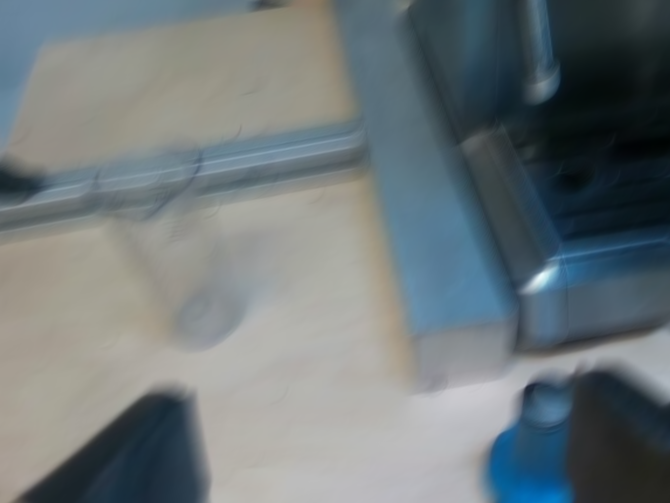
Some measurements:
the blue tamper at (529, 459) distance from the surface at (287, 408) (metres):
0.133
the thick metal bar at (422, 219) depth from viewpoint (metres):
0.389
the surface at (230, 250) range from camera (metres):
0.465
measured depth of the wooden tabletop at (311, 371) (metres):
0.390
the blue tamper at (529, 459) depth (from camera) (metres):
0.296
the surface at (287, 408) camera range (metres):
0.374
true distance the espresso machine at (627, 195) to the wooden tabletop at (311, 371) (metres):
0.194
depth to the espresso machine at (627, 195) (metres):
0.376
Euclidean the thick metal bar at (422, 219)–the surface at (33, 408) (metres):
0.238
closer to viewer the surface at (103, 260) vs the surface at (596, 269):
surface at (596, 269)
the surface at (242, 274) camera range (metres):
0.449
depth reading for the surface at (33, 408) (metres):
0.395
